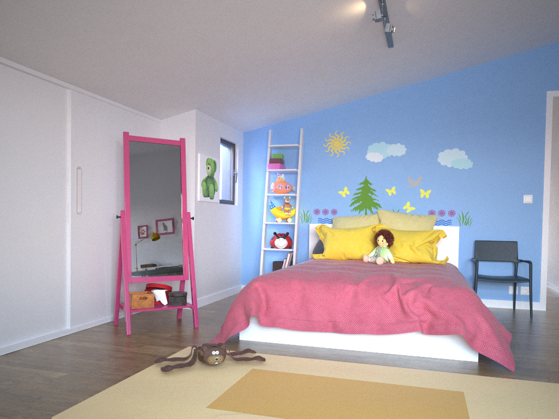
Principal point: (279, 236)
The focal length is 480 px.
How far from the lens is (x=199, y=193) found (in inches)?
177

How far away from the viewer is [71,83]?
3362 millimetres

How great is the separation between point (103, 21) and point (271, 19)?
39.6 inches

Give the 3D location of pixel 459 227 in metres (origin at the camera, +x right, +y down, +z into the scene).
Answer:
(1.84, -0.08, 4.93)

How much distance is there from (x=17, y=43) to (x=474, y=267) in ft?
14.2

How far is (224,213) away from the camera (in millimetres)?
5109

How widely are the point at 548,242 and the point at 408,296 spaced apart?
7120 millimetres

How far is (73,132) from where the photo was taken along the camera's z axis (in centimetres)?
344

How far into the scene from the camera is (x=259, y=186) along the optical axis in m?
5.55

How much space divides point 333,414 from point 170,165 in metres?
2.46

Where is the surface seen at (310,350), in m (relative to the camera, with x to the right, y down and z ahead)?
(0.20, 0.74, 3.11)

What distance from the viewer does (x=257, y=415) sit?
204cm

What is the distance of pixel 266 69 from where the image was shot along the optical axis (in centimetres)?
384

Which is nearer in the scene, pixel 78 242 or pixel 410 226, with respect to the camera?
pixel 78 242

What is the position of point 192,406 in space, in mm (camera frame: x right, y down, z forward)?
(-380, 750, 2124)

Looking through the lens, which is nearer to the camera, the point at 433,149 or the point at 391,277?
the point at 391,277

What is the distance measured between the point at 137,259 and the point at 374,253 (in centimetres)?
211

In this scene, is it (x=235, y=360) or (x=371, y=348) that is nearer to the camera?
(x=235, y=360)

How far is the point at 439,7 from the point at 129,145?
244cm

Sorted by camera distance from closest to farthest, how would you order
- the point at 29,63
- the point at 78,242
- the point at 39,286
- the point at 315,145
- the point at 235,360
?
the point at 235,360 → the point at 29,63 → the point at 39,286 → the point at 78,242 → the point at 315,145

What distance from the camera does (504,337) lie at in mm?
2882

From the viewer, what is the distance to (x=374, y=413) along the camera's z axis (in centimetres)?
208

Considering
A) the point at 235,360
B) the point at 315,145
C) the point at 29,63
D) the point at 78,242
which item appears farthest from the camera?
the point at 315,145
